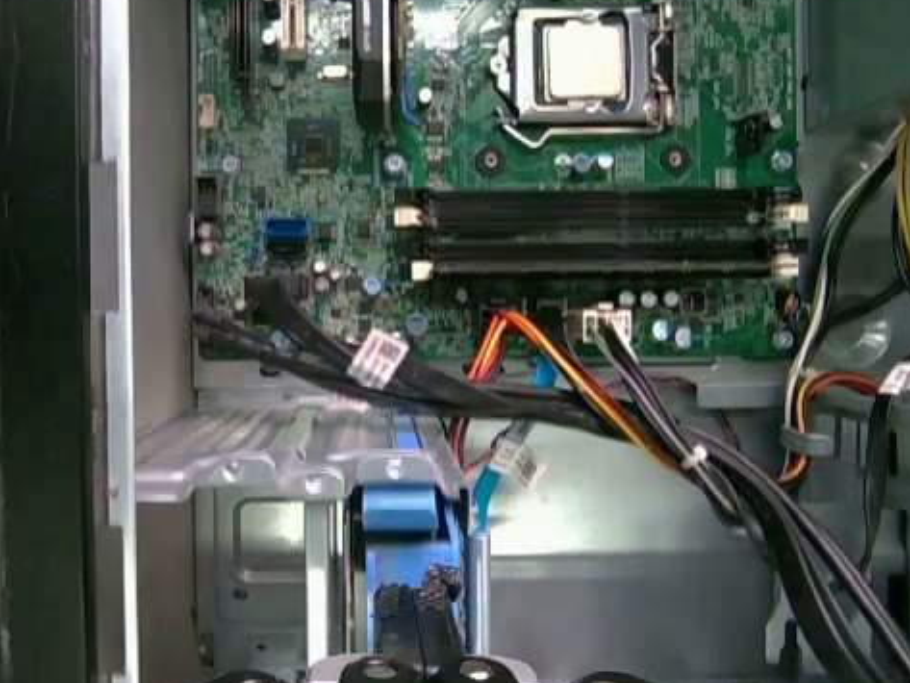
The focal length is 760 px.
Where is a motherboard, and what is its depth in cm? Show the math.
Location: (497, 79)
Edges: (197, 104), (795, 104)
Apparent span = 795 − 197 = 598 px
Actual span ≈ 24.3 cm
Depth = focal length × actual span / apparent span = 760 × 24.3 / 598 = 30.9 cm
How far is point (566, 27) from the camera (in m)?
0.304
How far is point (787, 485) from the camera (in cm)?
28.3
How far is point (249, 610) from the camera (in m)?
0.324
